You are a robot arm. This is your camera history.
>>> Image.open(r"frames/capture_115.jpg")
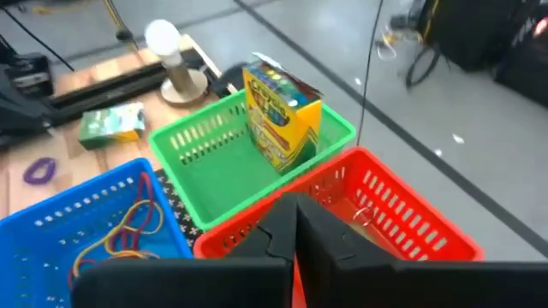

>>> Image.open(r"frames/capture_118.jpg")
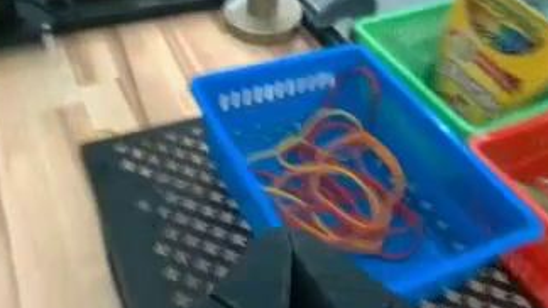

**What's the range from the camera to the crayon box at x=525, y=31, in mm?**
Roughly 308 millimetres.

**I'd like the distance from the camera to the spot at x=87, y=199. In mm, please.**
Roughly 470 millimetres.

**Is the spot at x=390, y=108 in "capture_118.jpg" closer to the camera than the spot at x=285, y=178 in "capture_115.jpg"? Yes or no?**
No.

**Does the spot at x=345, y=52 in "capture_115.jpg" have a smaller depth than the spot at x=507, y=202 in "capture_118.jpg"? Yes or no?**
No.

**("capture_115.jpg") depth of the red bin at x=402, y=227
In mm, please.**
Roughly 216 millimetres.

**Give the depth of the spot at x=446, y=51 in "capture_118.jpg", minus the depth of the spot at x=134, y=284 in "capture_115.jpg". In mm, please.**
329 millimetres.

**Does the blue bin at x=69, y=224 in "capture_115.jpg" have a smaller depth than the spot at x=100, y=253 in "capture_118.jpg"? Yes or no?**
Yes.

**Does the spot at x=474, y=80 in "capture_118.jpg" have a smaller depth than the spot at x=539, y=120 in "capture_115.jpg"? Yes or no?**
Yes.

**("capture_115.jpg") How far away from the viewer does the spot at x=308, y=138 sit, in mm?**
Roughly 223 millimetres.

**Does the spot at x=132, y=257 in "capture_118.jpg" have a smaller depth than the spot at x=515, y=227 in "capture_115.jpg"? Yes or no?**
Yes.

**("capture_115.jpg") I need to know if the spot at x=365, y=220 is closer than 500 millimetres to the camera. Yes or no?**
Yes.

